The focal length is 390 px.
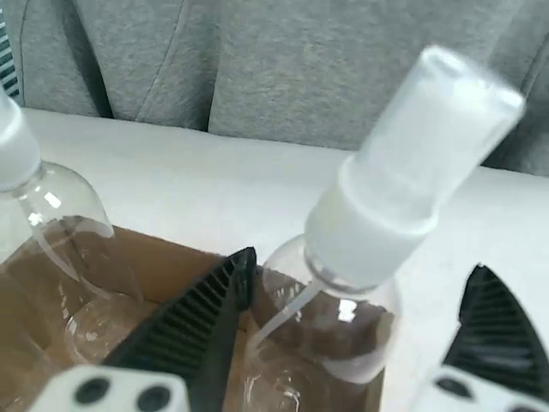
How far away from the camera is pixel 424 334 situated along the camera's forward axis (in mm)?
200

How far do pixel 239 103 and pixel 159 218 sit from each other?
0.105 m

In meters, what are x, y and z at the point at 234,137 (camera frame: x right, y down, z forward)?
(-0.038, -0.056, 0.318)

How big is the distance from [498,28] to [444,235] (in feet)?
0.413

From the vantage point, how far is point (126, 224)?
25.0cm

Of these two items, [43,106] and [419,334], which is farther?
[43,106]

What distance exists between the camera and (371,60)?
0.794 feet

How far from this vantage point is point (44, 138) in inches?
12.11

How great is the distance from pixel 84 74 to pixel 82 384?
313 millimetres

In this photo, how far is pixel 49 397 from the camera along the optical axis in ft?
0.223

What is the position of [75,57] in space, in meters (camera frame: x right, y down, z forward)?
(-0.165, -0.119, 0.312)

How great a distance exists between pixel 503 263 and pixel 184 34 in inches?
10.01

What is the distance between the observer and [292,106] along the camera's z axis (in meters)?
0.279

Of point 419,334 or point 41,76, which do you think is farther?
point 41,76

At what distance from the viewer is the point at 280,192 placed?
0.905 feet

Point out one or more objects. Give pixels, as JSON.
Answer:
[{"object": "capped clear bottle", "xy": [344, 336]}]

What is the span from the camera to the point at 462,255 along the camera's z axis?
0.239m

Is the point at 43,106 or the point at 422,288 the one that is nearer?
the point at 422,288
